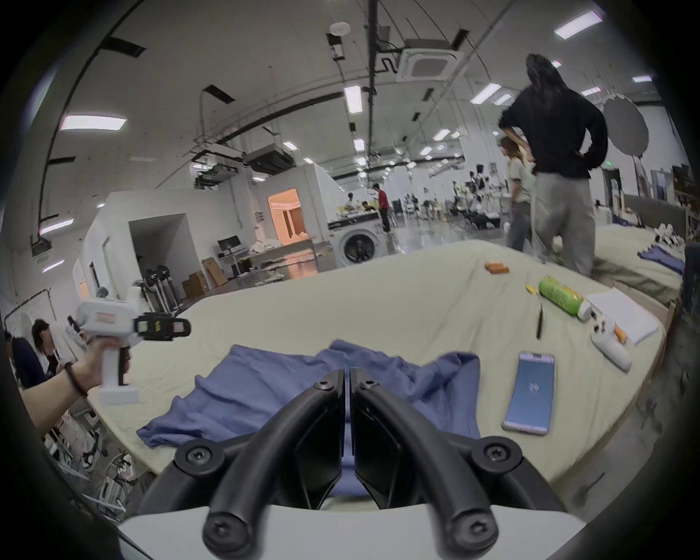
Prompt: How far is the spot at pixel (185, 222) from where the picture was taken?
Response: 4.47m

Prompt: What depth would a depth sensor at the camera report for the spot at pixel (318, 304)?
Response: 0.75m

Prompt: From the camera's point of view, is the spot at pixel (281, 232) more than 3m away?
Response: yep

Prompt: If I'm looking through this camera, how far away is the spot at pixel (325, 218)?
Response: 6.95m

